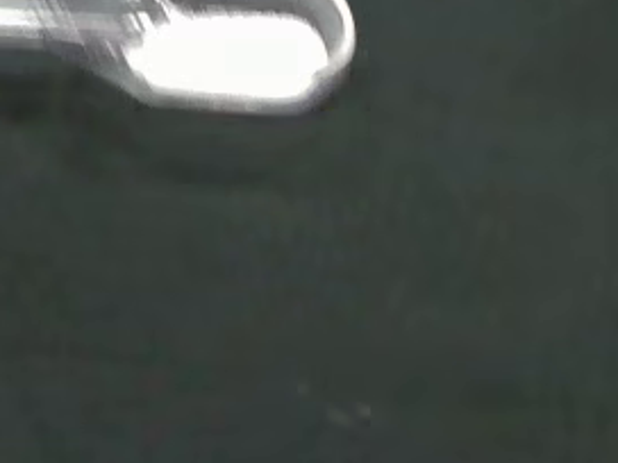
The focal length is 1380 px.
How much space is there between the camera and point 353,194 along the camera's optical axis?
0.307 metres

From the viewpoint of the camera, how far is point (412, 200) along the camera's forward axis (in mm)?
306

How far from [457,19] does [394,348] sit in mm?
91

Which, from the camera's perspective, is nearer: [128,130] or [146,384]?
[146,384]

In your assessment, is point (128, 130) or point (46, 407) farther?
point (128, 130)

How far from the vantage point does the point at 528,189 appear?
307 mm

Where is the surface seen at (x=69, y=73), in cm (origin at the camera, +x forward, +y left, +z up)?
(32.8, 5.7, 3.8)

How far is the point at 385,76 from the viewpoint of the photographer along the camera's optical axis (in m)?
0.325

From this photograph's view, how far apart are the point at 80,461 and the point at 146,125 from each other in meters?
0.083

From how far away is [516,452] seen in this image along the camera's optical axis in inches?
10.84

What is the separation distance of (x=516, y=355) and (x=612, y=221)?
39mm

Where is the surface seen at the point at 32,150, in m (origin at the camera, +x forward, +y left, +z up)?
(0.316, 0.064, 0.019)

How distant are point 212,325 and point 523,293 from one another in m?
0.065

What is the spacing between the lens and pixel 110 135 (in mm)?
318

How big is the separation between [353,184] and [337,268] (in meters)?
0.022

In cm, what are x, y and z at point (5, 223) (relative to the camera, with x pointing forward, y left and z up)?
(30.6, 6.7, 0.2)

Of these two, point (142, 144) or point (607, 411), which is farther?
point (142, 144)

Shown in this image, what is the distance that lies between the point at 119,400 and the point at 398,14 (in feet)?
0.390

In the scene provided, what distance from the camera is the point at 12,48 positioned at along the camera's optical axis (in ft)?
1.092

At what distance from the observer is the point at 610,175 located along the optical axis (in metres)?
0.309

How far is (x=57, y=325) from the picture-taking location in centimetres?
29.1
